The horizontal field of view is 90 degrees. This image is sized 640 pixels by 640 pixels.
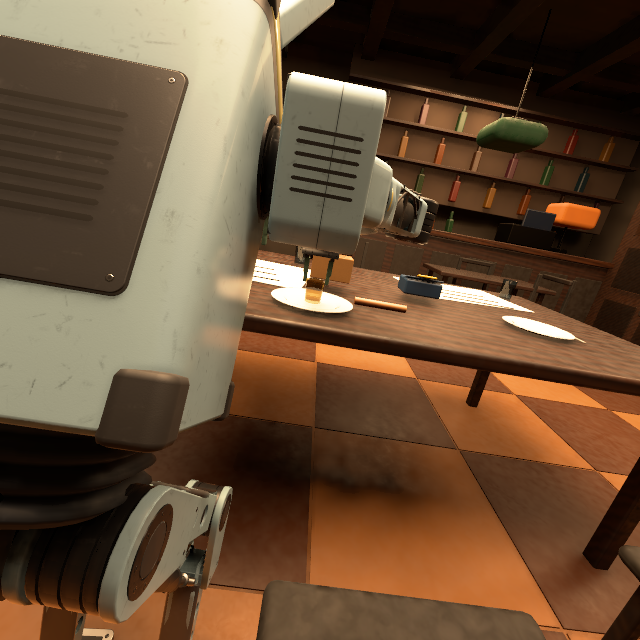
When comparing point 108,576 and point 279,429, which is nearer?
point 108,576

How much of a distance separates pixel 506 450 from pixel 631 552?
111.6 centimetres

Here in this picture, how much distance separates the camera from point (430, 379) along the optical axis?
8.120 feet

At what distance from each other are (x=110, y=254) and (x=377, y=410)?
1863mm

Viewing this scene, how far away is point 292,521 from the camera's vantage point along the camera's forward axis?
1143 millimetres

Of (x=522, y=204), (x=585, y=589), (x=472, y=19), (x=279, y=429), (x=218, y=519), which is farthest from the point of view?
(x=522, y=204)

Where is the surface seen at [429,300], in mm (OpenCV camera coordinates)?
(479, -85, 1405)

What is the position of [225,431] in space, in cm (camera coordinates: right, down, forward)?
(-44.8, 52.9, 152.2)

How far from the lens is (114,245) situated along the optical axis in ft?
0.766

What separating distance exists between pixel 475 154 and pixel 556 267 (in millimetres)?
1887

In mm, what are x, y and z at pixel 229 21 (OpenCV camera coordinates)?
(-81, -268, 288)

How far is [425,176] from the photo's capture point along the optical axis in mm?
4626

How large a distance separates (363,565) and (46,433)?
111.9 cm

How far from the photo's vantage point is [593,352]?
1.057m

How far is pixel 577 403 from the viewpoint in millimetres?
2535

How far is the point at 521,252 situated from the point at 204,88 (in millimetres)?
4513

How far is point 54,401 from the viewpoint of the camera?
8.30 inches

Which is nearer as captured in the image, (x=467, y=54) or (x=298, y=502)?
(x=298, y=502)

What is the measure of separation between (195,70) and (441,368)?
2770mm

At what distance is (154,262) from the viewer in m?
0.237

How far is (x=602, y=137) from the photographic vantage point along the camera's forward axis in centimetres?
446.0

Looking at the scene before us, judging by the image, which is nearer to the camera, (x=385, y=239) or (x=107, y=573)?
(x=107, y=573)

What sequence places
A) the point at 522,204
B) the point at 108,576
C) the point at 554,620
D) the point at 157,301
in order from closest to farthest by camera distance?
the point at 157,301
the point at 108,576
the point at 554,620
the point at 522,204
